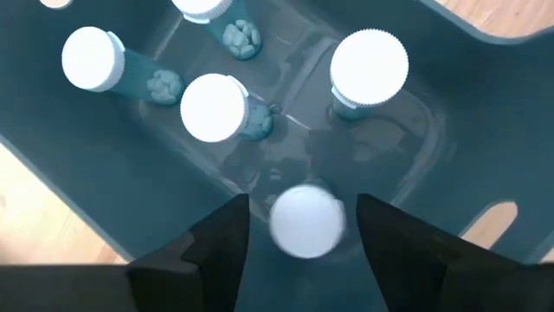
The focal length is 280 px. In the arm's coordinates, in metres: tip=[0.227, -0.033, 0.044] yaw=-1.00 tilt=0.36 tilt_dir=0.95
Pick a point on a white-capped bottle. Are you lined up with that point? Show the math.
White-capped bottle: pixel (370, 56)
Spot straight below the gripper: (310, 189)
Offset right in the image ≈ 0.023 m
Offset up in the image ≈ 0.055 m
Image right, in the arm's axes = (cos(yaw), sin(yaw)) = (cos(-1.00), sin(-1.00)) = (0.540, -0.841)
Image up, in the arm's axes = (-sin(yaw), cos(yaw)) = (0.841, 0.540)
Move = offset right * image right + offset up * image up = 0.023 * (0.540, -0.841) + 0.055 * (0.841, 0.540) = (0.059, 0.010) m
New position = tip + move = (0.227, -0.033) + (0.059, 0.010) = (0.286, -0.023) m
Distance to move = sqrt(0.059^2 + 0.010^2) = 0.060 m
Lined up (within 0.02 m)? 0.060 >= 0.02, so no
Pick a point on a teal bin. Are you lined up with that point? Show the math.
Teal bin: pixel (447, 152)
Spot straight below the gripper: (310, 189)
Offset right in the image ≈ 0.073 m
Offset up in the image ≈ 0.021 m
Image right, in the arm's axes = (cos(yaw), sin(yaw)) = (cos(-1.00), sin(-1.00)) = (0.540, -0.841)
Image up, in the arm's axes = (-sin(yaw), cos(yaw)) = (0.841, 0.540)
Move = offset right * image right + offset up * image up = 0.073 * (0.540, -0.841) + 0.021 * (0.841, 0.540) = (0.057, -0.050) m
New position = tip + move = (0.227, -0.033) + (0.057, -0.050) = (0.284, -0.083) m
Distance to move = sqrt(0.057^2 + (-0.050)^2) = 0.076 m
Lined up (within 0.02 m)? 0.076 >= 0.02, so no
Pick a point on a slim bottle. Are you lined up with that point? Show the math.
Slim bottle: pixel (105, 68)
Spot straight below the gripper: (310, 189)
Offset right in the image ≈ -0.083 m
Offset up in the image ≈ 0.058 m
Image right, in the arm's axes = (cos(yaw), sin(yaw)) = (cos(-1.00), sin(-1.00)) = (0.540, -0.841)
Image up, in the arm's axes = (-sin(yaw), cos(yaw)) = (0.841, 0.540)
Move = offset right * image right + offset up * image up = -0.083 * (0.540, -0.841) + 0.058 * (0.841, 0.540) = (0.004, 0.101) m
New position = tip + move = (0.227, -0.033) + (0.004, 0.101) = (0.231, 0.068) m
Distance to move = sqrt(0.004^2 + 0.101^2) = 0.101 m
Lined up (within 0.02 m)? 0.101 >= 0.02, so no
